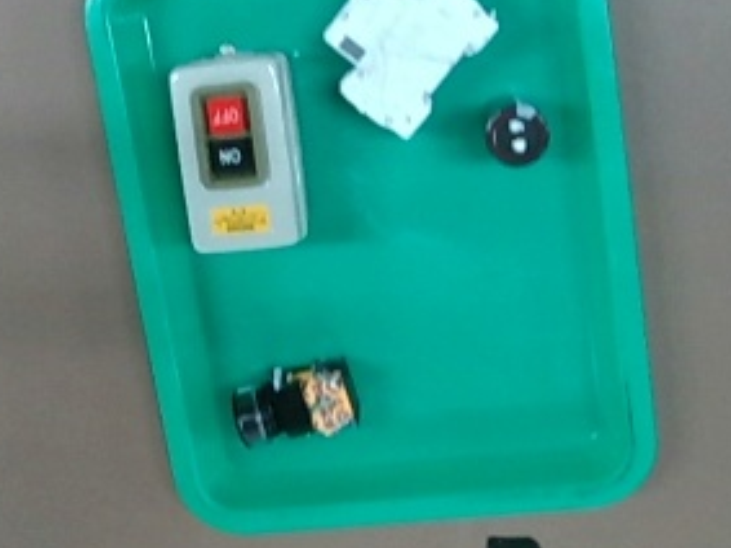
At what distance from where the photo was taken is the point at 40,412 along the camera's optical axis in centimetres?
59.2

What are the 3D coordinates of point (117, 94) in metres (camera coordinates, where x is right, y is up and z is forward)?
(-0.130, 0.094, 0.508)

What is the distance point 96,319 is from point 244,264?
0.094 meters

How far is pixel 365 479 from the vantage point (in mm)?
578

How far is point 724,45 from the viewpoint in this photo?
51.0 centimetres

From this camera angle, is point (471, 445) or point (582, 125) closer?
point (582, 125)

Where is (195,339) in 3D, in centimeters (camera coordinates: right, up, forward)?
(-9.7, -3.6, 56.2)

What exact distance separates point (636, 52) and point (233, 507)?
1.074ft

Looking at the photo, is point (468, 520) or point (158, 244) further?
point (468, 520)

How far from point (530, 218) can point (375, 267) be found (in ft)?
0.283

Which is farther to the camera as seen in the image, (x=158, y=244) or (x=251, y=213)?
(x=158, y=244)

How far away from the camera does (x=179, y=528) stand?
60.6 centimetres

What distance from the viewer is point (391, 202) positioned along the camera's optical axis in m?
0.542

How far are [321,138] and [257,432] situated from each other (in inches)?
6.56

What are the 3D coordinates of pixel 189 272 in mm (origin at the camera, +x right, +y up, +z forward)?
(-99, 1, 555)

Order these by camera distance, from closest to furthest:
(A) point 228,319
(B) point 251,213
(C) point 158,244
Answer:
1. (B) point 251,213
2. (C) point 158,244
3. (A) point 228,319

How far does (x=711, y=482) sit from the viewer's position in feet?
1.889

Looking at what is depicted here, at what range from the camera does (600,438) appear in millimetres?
566

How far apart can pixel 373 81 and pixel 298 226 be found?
3.18 inches

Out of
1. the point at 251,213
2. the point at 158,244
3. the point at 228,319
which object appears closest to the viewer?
the point at 251,213

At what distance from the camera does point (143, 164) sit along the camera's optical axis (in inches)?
20.47

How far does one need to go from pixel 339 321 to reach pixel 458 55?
0.539 feet

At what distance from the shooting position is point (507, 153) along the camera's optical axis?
19.12 inches
